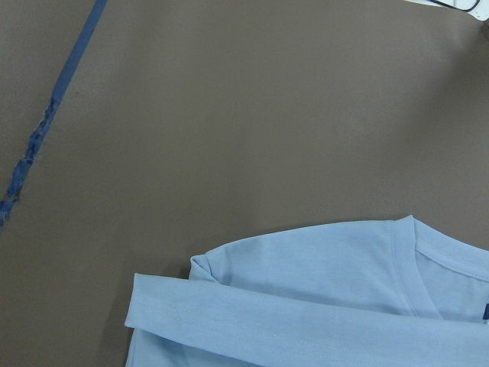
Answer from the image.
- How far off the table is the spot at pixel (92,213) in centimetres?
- 0.0 cm.
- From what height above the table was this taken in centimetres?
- 25.9 cm.
